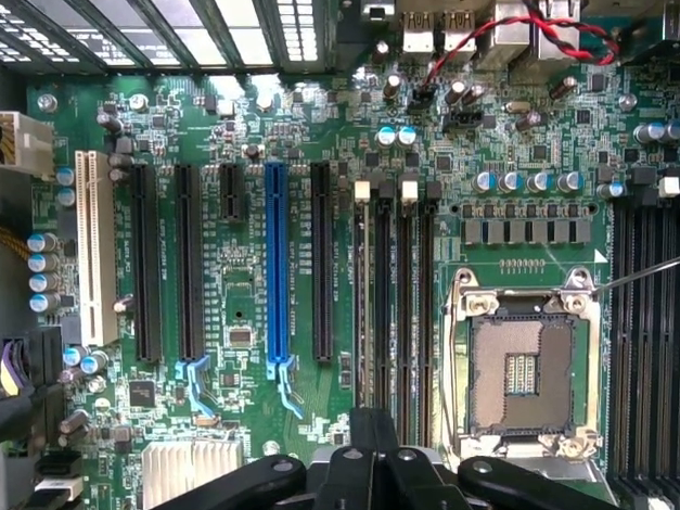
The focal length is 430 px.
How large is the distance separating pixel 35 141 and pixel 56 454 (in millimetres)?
146

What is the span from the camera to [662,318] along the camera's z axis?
0.668 ft

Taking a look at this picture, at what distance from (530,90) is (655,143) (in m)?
0.07

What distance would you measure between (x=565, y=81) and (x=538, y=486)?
0.567ft

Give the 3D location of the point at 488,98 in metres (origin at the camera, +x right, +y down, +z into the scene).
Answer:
(0.070, -0.074, 0.202)

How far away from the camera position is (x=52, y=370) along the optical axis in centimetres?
19.2

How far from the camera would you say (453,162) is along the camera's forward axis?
0.664ft

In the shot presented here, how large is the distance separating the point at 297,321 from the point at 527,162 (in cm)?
13.3

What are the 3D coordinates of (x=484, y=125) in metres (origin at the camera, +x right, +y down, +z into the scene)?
(0.068, -0.061, 0.202)

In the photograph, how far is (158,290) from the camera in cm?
20.0

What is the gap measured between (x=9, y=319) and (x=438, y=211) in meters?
0.20

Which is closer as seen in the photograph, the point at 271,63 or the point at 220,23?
the point at 220,23

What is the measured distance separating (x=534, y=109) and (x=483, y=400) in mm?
142

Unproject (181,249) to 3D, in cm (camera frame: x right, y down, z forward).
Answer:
(-7.3, -0.3, 19.6)

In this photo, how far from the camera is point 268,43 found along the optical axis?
17.1 cm

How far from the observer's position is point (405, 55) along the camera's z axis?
18.9 centimetres

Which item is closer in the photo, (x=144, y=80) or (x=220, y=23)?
(x=220, y=23)

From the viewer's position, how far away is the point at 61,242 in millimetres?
197

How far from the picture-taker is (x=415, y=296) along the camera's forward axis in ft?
0.67

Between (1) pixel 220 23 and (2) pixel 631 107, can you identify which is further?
(2) pixel 631 107

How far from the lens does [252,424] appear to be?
20.5cm
